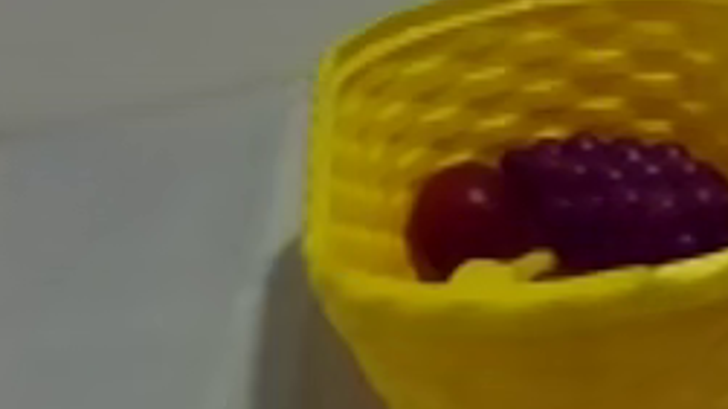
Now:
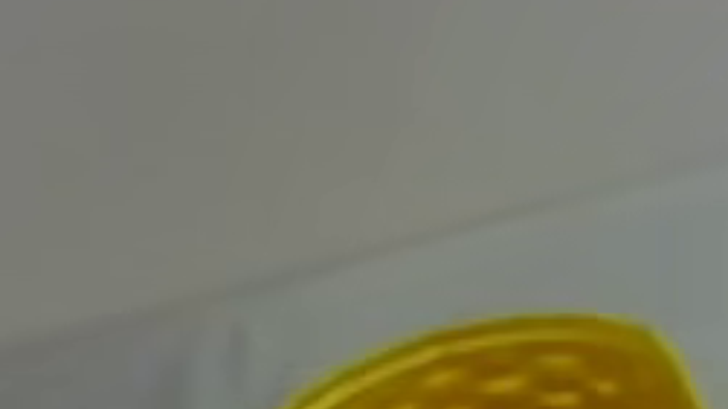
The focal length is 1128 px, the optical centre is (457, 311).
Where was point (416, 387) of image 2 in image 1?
[508, 42]
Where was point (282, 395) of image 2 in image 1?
hidden
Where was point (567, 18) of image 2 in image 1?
out of view
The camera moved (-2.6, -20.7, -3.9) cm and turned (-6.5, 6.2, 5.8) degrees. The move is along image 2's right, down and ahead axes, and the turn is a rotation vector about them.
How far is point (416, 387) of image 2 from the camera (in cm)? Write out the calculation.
Match in image 1: (508, 42)
Lens distortion: small
Without the rotation = (508, 42) rotated by (6.5, -6.2, -5.8) degrees = (350, -96)
Shift in y = -96 - 387 = -483 px
Pixels from centre = -96 - 311 = -407 px
Depth = (focal length × move down - pixels from centre × move ahead) / shift = (1128 × (-20.7) - (-407) × (-3.9)) / (-483) = (-23349.6 - 1587.3) / (-483) = -24936.9 / (-483) = 51.6 cm
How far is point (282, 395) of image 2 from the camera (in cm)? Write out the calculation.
Match in image 1: hidden, so can't triangulate
Depth ≈ 63.9 cm
